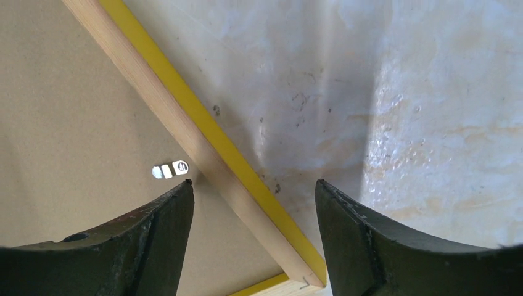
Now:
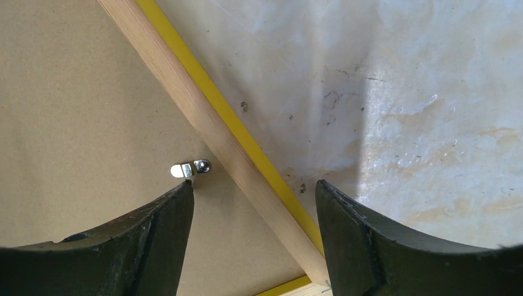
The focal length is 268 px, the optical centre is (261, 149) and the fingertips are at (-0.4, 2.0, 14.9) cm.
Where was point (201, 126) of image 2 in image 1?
[175, 129]
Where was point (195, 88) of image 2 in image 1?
[167, 93]
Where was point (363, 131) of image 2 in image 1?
[332, 132]
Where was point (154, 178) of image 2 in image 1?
[137, 179]
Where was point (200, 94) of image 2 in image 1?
[172, 99]
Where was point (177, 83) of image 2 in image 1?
[149, 88]
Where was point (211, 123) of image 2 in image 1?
[183, 126]
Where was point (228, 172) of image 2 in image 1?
[203, 173]
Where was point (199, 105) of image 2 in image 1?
[171, 109]
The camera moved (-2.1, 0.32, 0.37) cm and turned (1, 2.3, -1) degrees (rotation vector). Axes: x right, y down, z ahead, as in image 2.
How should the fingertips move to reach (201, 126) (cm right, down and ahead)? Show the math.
In image 1: (175, 129)
Lens distortion: small
Corrected for the turn = (175, 129) rotated by (-1, -2.3, 1) degrees = (163, 132)
Disparity in x = 163 - 201 = -38 px
Pixels from centre = 163 - 261 = -98 px
Depth = (focal length · move right - pixels from centre · move ahead) / disparity = (268 · (-2.1) - (-98) · 0.37) / (-38) = (-562.8 - (-36.26)) / (-38) = -526.54 / (-38) = 13.9 cm
Right of the camera = (x - centre x) · depth / focal length = (201 - 261) · 13.9 / 268 = -3.1 cm
Down from the camera = (y - centre y) · depth / focal length = (126 - 149) · 13.9 / 268 = -1.2 cm
From the fingertips = (right, down, depth) - fingertips = (-3.1, -1.2, 13.9) - (-0.4, 2.0, 14.9) = (-2.7, -3.2, -1.0) cm
Between the fingers? no
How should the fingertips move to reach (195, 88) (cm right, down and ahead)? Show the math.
In image 1: (167, 93)
Lens distortion: small
Corrected for the turn = (167, 93) rotated by (-1, -2.3, 1) degrees = (156, 95)
Disparity in x = 156 - 195 = -39 px
Pixels from centre = 156 - 261 = -105 px
Depth = (focal length · move right - pixels from centre · move ahead) / disparity = (268 · (-2.1) - (-105) · 0.37) / (-39) = (-562.8 - (-38.85)) / (-39) = -523.95 / (-39) = 13.4 cm
Right of the camera = (x - centre x) · depth / focal length = (195 - 261) · 13.4 / 268 = -3.3 cm
Down from the camera = (y - centre y) · depth / focal length = (88 - 149) · 13.4 / 268 = -3.0 cm
From the fingertips = (right, down, depth) - fingertips = (-3.3, -3.0, 13.4) - (-0.4, 2.0, 14.9) = (-2.9, -5.0, -1.5) cm
Between the fingers? no
